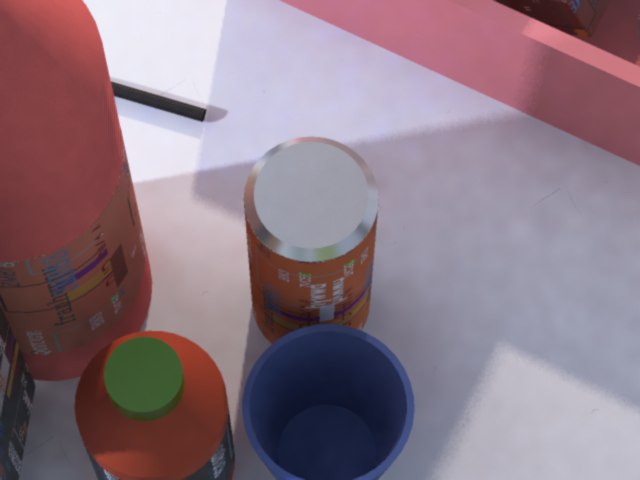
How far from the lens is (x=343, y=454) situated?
2.963ft

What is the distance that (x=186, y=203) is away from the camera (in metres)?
0.949

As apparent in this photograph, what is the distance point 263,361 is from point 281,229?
68mm

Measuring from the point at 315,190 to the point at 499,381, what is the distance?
0.531 feet

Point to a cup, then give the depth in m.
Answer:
[328,405], 0.911 m

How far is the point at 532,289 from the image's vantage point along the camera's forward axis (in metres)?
0.935

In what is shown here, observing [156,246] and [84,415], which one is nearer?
[84,415]

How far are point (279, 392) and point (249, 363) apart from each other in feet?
0.159

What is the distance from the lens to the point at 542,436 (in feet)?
2.987

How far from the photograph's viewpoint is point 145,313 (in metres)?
0.924

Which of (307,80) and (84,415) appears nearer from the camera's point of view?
(84,415)

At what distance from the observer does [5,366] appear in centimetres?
83.9

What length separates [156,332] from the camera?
829mm

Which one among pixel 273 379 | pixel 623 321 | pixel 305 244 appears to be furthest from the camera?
pixel 623 321

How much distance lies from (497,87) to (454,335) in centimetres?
11.9

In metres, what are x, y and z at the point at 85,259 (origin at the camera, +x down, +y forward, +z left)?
(0.008, 0.800, 0.091)

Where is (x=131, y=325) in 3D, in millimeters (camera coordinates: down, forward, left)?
(38, 908, 83)

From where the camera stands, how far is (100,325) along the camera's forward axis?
87.3cm
